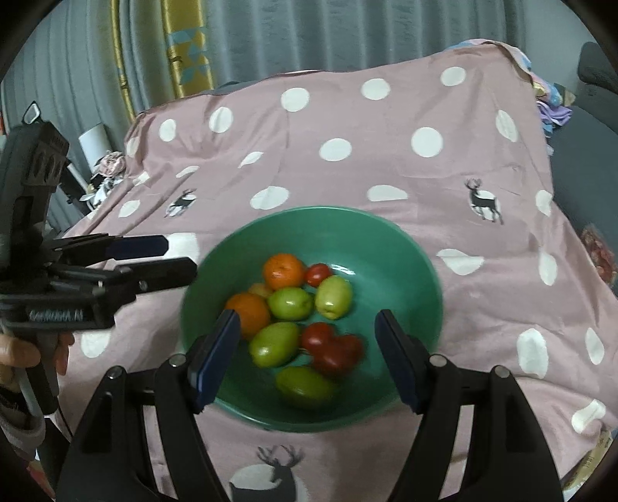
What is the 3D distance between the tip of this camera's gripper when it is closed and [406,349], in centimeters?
6.1

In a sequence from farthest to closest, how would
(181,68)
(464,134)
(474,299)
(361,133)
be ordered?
(181,68) > (361,133) > (464,134) > (474,299)

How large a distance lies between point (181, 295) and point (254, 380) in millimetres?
155

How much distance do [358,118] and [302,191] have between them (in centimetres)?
24.2

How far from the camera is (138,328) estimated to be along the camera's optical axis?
0.232m

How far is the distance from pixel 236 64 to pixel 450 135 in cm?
86.4

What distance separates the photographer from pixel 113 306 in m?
0.080

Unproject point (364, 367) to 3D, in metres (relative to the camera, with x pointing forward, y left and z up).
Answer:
(0.191, -0.047, -0.102)

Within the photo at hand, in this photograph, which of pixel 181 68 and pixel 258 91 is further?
pixel 181 68

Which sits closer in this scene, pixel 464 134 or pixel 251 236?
pixel 251 236

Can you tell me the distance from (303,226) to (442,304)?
160 mm

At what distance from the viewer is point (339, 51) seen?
68.7cm

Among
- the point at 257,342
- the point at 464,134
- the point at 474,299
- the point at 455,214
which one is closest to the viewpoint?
the point at 257,342

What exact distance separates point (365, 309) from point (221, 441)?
186 mm

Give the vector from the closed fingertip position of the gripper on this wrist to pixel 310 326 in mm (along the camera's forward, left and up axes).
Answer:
(70, 1, -27)

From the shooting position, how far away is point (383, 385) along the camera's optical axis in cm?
16.3

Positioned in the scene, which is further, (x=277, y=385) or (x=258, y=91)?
(x=258, y=91)

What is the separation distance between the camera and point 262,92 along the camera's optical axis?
495mm

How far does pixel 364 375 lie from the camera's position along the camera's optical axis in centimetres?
18.3

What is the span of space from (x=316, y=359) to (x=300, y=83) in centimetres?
59.7

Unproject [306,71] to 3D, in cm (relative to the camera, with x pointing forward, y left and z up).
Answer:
(48.1, 1.1, 46.6)

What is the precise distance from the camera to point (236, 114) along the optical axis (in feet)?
1.690

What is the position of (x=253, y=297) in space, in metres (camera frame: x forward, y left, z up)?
(0.217, 0.054, -0.042)

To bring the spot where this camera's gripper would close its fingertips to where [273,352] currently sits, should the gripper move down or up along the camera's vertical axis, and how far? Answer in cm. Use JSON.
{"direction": "down", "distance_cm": 4.5}

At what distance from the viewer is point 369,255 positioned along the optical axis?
0.238 meters

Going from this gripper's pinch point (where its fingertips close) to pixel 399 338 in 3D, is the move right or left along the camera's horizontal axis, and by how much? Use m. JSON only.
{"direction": "right", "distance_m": 0.035}

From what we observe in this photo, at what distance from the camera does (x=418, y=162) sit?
1.394 ft
